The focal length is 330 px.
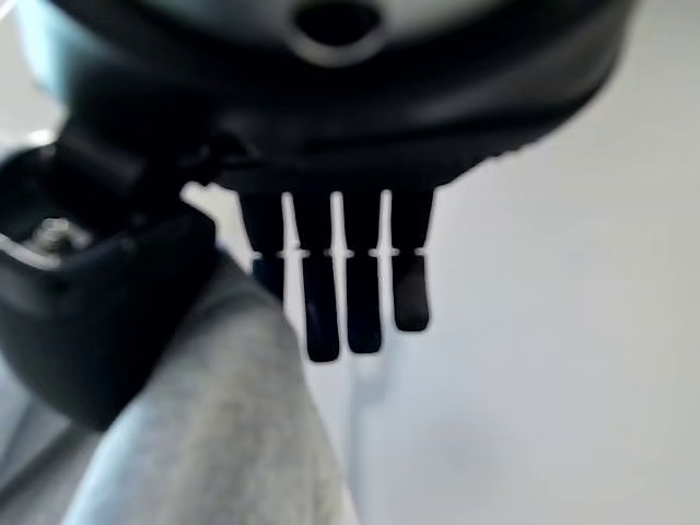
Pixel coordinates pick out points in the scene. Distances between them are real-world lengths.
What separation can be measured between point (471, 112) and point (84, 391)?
0.327ft

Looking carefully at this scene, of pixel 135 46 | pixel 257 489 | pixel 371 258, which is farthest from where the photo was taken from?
pixel 371 258

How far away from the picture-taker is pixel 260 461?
2.65 inches

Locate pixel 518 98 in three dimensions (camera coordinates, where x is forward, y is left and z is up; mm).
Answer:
(52, -27, 28)

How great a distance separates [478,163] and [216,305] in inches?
2.69

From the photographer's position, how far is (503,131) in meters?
0.056

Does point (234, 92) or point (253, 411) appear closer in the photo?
point (234, 92)

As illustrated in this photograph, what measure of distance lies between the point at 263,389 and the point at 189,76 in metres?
0.062

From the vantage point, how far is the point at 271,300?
94mm

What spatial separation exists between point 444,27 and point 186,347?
83 mm

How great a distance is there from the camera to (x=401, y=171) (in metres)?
0.074

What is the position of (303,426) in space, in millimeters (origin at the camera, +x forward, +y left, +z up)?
(81, 11, -38)

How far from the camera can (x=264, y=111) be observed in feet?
0.156

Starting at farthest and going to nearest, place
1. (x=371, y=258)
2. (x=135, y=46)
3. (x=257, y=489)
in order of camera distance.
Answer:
(x=371, y=258)
(x=257, y=489)
(x=135, y=46)

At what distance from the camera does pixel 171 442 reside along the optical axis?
62 mm

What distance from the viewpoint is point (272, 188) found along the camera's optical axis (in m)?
0.079

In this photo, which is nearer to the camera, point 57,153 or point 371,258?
point 57,153

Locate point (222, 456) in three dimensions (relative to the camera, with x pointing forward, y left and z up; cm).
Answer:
(6.4, 2.5, -3.5)

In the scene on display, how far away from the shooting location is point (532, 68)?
0.047 metres

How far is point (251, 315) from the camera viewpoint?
8.5cm

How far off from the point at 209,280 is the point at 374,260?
7.9 cm

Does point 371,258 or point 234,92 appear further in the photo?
point 371,258
